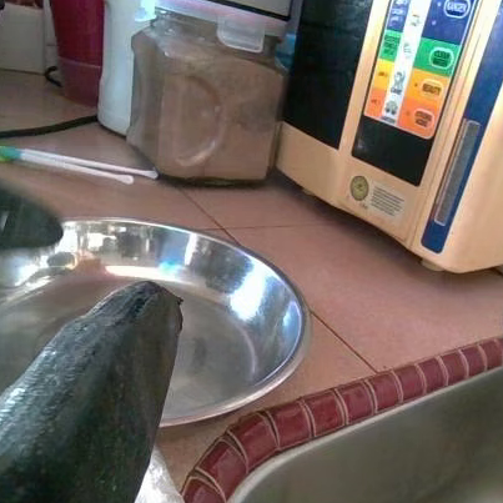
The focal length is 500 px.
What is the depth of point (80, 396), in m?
0.062
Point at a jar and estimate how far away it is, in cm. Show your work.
Pixel: (210, 91)
Endpoints: (134, 82), (281, 97)
Size in the image = sqrt((281 - 134)^2 + (97 - 82)^2) = 148 px
Actual size ≈ 12.6 cm
Depth = focal length * actual size / size in the image = 500 * 12.6 / 148 = 42.6 cm
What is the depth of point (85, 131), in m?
0.505
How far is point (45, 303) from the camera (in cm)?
23.6
